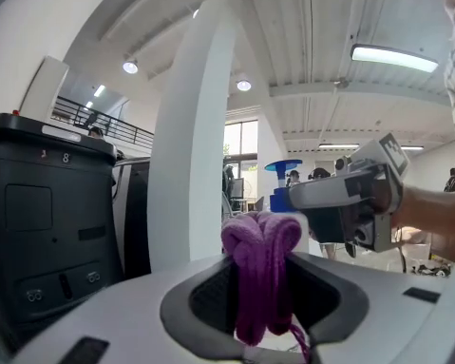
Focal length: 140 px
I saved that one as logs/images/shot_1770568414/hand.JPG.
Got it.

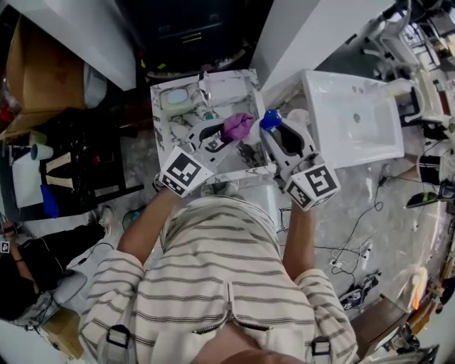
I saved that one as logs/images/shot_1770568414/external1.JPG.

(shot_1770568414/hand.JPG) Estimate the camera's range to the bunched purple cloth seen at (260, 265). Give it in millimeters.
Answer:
85 mm.
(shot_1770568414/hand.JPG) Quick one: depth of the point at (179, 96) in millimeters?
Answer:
536 mm.
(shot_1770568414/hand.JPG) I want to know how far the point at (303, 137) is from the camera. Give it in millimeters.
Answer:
3439 mm.
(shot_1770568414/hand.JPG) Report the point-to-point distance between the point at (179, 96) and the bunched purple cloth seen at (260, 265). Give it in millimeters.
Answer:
640 mm.
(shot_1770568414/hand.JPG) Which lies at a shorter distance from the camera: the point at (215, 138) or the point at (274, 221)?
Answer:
The point at (274, 221).
